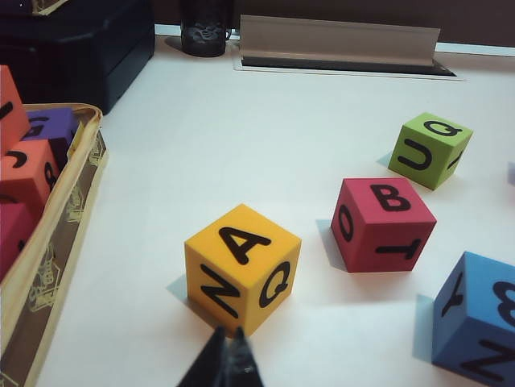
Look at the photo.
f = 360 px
Would the yellow-orange block located at (242, 267) make it through a 45 mm-wide passage?
a. Yes
b. No
b.
Can I get the width of the red block located at (382, 223)?
a. 149 mm
b. 79 mm
b.
From the camera, how far is the yellow-orange block located at (242, 267)?
a. 316 mm
b. 198 mm
c. 503 mm
b.
The open fabric case located at (48, 234) from the yellow-orange block located at (242, 267), distance?
a. 113 mm
b. 264 mm
c. 173 mm
d. 74 mm
a.
